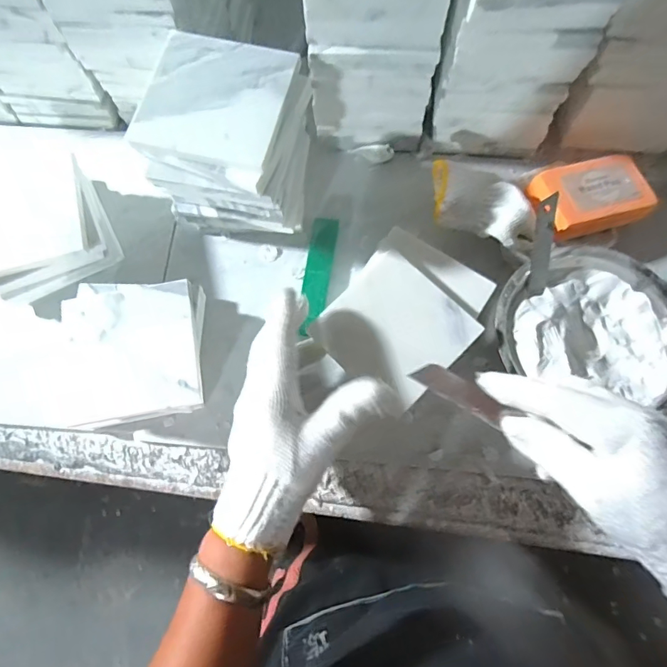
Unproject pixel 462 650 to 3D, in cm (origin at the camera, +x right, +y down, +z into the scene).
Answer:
(9.3, 22.8, 33.1)

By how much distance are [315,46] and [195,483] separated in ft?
1.199

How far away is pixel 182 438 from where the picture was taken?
0.398 m

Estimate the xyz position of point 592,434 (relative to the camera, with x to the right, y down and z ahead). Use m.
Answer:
(0.150, 0.059, 0.267)

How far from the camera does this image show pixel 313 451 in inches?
11.62

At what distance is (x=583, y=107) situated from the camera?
405 mm

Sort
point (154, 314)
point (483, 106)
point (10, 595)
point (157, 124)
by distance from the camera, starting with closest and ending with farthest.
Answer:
point (157, 124) < point (154, 314) < point (483, 106) < point (10, 595)

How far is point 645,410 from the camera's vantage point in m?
0.260

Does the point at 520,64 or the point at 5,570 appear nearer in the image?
the point at 520,64

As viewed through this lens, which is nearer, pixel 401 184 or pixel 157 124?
pixel 157 124

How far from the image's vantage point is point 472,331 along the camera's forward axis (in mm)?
362

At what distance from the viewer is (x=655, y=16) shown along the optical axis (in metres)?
0.315

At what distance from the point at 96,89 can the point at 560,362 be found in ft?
1.557

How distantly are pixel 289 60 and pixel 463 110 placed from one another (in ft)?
0.532

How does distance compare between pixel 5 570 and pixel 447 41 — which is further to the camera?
pixel 5 570

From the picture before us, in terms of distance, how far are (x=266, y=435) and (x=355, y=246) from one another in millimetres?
211

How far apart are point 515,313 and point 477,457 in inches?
4.86

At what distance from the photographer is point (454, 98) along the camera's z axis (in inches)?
15.38

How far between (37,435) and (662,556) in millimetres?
466

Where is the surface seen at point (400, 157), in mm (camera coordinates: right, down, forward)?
(67, -176, 462)

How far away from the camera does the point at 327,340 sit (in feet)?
1.191

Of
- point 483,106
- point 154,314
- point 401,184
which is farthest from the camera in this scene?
point 401,184

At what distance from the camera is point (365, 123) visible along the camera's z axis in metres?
0.431
